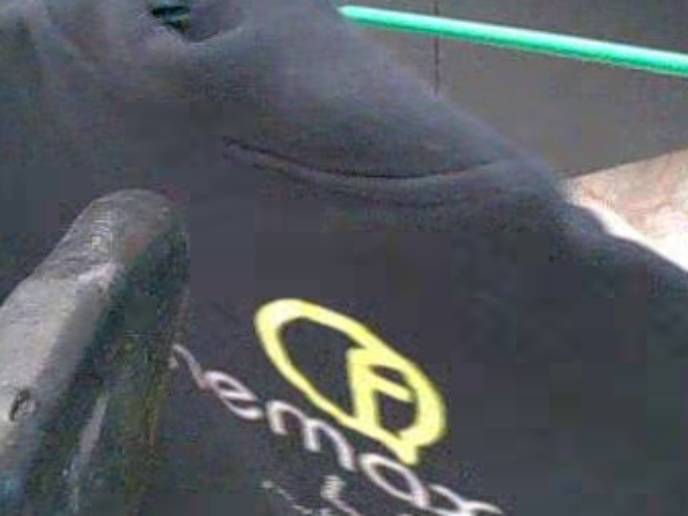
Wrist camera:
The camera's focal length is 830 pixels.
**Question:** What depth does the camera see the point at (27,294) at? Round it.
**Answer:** ~7 cm

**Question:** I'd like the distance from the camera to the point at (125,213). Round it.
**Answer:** ~9 cm

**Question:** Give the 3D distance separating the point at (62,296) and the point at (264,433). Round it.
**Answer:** ~28 cm

